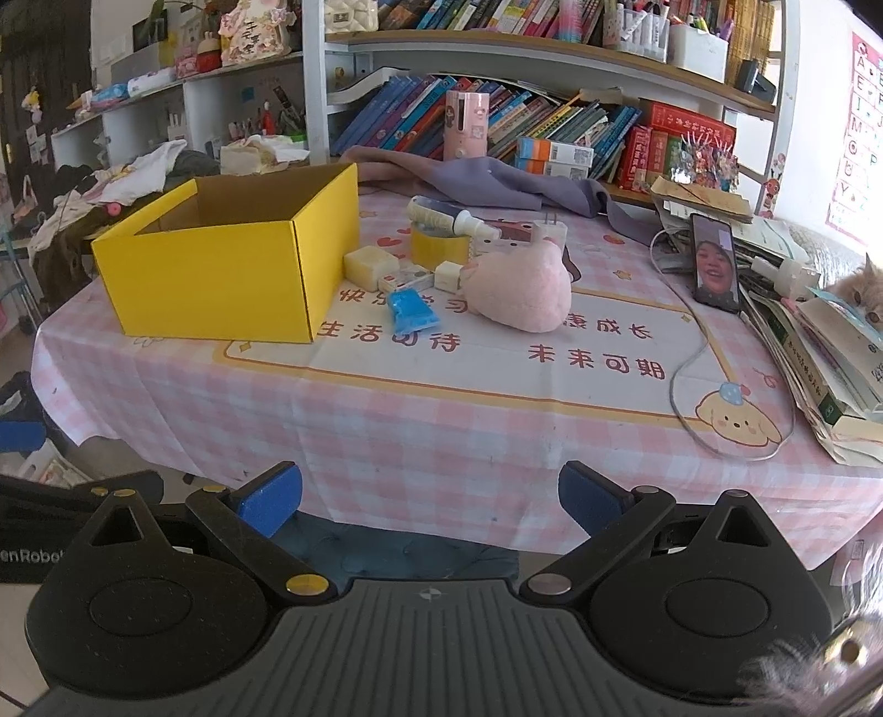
Prompt: I'd like to know the width of the pink plush toy at (x=522, y=287).
Response: Close to 9.9 cm.

Prompt: Estimate the distance that separates the cardboard box at (x=228, y=257) and the pink plush toy at (x=522, y=287).
Response: That's roughly 25.3 cm.

Prompt: Can you see whether the cardboard box at (x=228, y=257) or the phone at (x=716, y=274) is farther from the camera?
Response: The phone lies farther out.

